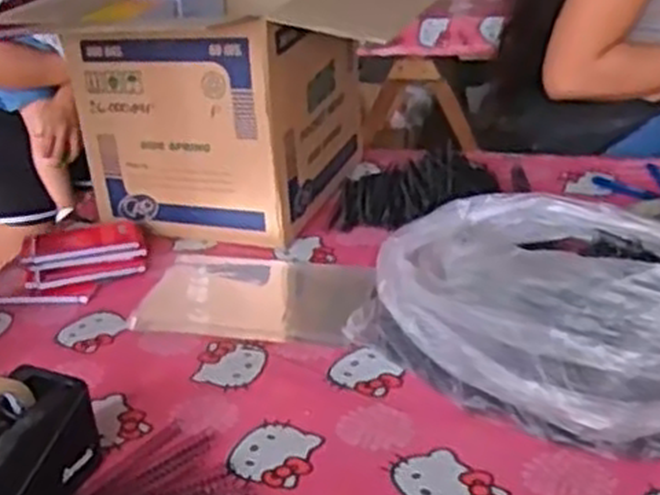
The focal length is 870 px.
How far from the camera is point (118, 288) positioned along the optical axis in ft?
3.551

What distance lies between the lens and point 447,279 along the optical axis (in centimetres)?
90.2

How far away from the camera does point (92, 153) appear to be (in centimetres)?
119.9

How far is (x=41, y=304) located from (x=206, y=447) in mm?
369

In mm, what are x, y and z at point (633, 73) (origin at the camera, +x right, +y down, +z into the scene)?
(414, -242, 1309)

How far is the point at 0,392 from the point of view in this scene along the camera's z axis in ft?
2.272

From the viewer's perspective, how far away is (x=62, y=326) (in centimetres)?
100.9

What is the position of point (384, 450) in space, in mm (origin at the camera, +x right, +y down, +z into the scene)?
(46, 179, 786)

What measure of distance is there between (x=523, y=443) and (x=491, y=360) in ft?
0.245

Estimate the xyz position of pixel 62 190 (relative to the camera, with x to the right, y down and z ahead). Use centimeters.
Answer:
(-53.8, -11.6, 170.9)

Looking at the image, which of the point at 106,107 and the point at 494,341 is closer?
the point at 494,341

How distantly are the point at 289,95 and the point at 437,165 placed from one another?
0.268 m

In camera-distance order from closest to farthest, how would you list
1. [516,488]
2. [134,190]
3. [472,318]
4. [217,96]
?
[516,488]
[472,318]
[217,96]
[134,190]

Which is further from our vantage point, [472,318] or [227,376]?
[227,376]

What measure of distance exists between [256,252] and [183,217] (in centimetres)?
12.4

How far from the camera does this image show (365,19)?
1175mm

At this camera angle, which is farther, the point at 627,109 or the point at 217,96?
the point at 627,109

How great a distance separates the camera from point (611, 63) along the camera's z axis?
1.303m

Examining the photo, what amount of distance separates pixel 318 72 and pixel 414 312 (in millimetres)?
448

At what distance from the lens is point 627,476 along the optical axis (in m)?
0.750

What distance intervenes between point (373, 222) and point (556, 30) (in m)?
0.389

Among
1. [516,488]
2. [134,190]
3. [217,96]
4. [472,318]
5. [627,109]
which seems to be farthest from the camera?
[627,109]

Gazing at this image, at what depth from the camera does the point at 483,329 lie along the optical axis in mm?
791
